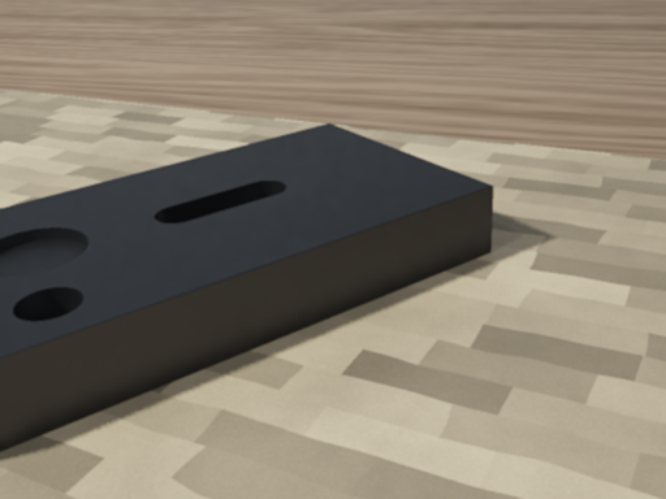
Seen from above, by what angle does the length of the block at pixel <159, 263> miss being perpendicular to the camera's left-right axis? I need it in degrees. 57
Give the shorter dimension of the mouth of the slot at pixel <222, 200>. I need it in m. 0.017
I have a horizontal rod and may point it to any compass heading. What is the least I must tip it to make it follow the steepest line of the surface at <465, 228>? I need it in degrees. 90
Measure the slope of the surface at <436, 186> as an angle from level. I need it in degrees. 0
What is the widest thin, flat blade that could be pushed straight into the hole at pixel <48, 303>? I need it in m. 0.020
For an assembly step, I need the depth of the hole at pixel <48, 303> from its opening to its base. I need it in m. 0.009
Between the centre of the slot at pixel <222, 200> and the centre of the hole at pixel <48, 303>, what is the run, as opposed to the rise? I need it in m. 0.084
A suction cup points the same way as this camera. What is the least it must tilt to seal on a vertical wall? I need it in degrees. 26
